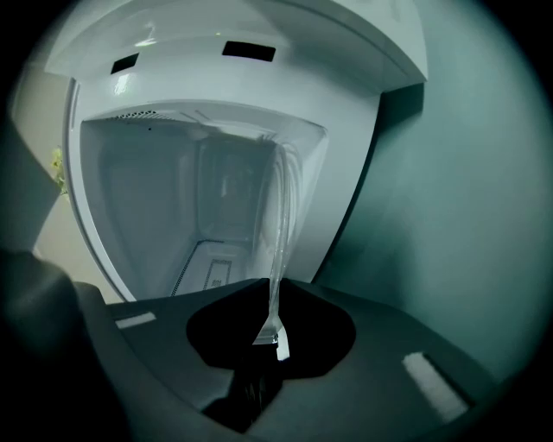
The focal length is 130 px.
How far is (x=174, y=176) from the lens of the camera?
20.1 centimetres

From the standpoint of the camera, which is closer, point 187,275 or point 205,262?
point 187,275

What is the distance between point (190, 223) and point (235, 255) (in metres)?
0.15

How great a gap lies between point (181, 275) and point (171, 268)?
29mm

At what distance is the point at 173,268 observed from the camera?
0.22m

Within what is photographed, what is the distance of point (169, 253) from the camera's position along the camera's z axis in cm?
21.4

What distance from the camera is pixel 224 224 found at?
0.35m

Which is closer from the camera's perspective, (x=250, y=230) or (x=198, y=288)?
(x=198, y=288)

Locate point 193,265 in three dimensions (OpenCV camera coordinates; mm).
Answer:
(-207, 119, 280)

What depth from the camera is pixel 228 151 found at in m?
0.25

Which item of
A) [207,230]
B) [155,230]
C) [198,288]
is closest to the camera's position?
[155,230]

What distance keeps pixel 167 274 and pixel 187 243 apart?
99 millimetres

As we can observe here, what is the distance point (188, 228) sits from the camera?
0.29 meters

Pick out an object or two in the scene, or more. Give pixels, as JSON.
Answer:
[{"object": "clear glass plate", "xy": [282, 215]}]

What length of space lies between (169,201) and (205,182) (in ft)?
0.33

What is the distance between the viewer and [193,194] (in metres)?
0.28

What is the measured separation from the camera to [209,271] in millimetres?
294

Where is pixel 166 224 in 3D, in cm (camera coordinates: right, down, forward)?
(-20.9, 1.4, 20.3)
